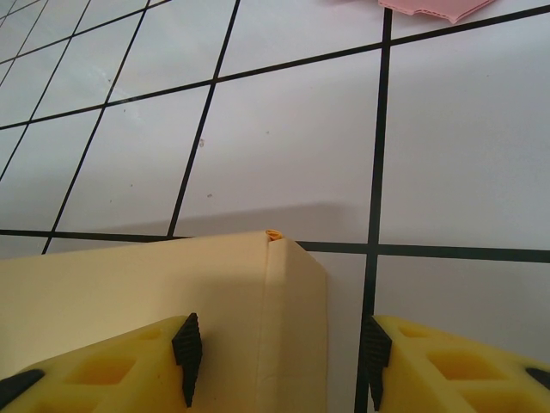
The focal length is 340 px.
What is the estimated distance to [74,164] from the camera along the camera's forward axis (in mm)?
235

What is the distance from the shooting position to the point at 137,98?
0.765ft

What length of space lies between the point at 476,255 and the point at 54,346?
6.20 inches

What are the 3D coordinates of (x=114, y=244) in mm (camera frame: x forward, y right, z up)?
(186, -88, -19)

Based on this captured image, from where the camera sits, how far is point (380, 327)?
8.2 centimetres

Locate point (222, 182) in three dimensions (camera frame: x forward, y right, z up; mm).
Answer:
(169, -26, 14)

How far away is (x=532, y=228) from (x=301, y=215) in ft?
0.26

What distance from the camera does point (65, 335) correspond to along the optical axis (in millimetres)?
130

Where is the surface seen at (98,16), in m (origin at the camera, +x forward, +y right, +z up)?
(0.320, -0.168, 0.184)

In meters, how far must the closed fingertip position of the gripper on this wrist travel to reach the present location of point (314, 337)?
0.02

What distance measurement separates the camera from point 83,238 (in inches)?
7.83

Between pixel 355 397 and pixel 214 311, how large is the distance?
5.4cm

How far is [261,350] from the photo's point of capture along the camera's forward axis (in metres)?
0.09

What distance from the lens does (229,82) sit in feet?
0.65

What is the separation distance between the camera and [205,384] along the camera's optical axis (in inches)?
3.77

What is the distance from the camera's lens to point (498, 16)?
0.14 m

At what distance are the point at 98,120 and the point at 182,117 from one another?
85 millimetres

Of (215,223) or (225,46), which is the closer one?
(215,223)

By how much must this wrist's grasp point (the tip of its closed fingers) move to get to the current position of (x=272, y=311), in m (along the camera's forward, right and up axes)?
(0.002, -0.003, 0.006)

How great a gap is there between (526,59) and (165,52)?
21.5 centimetres

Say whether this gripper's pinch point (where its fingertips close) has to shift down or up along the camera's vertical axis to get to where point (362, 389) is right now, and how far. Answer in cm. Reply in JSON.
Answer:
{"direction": "down", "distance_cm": 2.3}

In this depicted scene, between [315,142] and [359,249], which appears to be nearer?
[359,249]

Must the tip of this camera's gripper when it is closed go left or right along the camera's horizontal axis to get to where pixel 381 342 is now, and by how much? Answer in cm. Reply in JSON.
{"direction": "right", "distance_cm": 2.3}

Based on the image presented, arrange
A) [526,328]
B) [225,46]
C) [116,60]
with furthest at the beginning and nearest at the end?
[116,60] → [225,46] → [526,328]

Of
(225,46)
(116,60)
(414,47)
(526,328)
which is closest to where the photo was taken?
(526,328)

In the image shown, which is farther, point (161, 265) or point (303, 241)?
point (303, 241)
